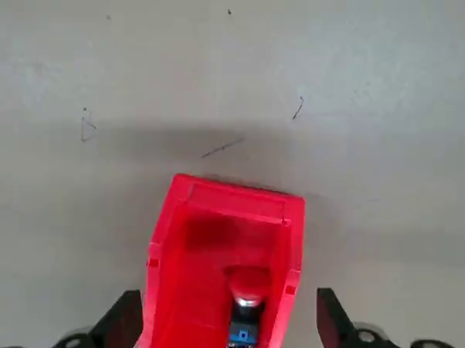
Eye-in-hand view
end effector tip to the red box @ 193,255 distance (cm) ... 14.1
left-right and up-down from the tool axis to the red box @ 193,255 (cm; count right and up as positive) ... [-4.5, -2.7]
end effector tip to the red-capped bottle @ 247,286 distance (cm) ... 11.9
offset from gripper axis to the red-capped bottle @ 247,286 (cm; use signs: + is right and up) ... [0.8, -4.8]
